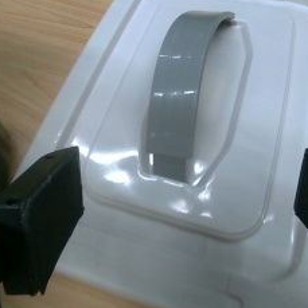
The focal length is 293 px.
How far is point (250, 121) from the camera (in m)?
0.18
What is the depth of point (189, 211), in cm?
15.4
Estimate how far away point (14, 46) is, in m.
0.22
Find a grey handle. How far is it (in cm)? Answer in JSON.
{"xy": [181, 105], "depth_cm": 13.8}
